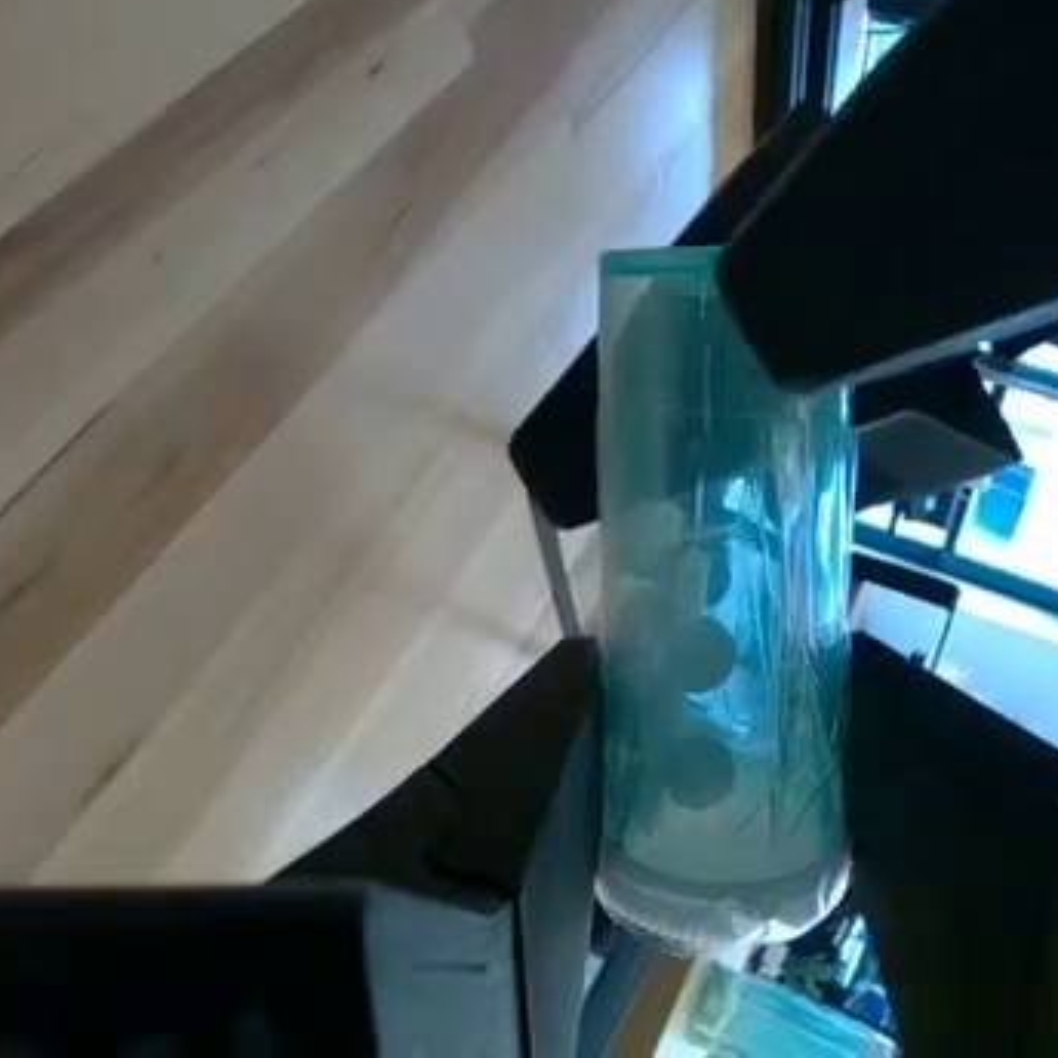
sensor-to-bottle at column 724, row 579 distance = 9.6cm
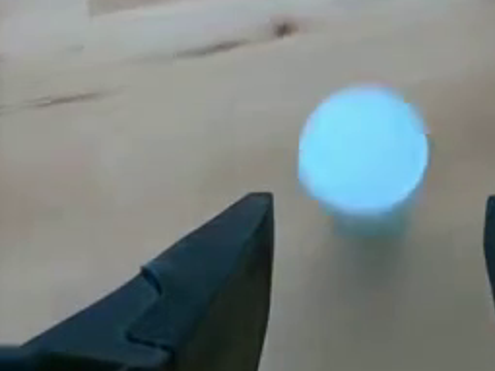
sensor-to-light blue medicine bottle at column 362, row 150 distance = 14.1cm
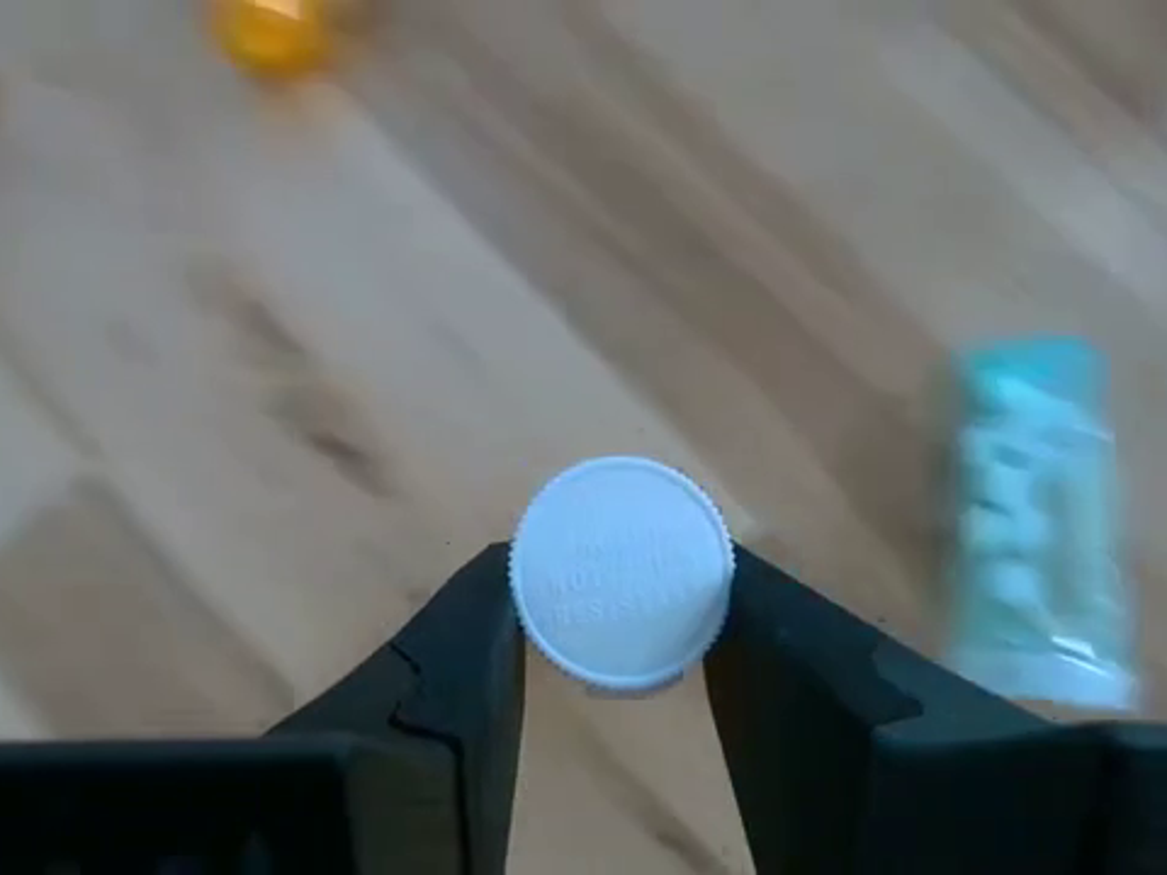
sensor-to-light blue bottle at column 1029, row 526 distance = 14.7cm
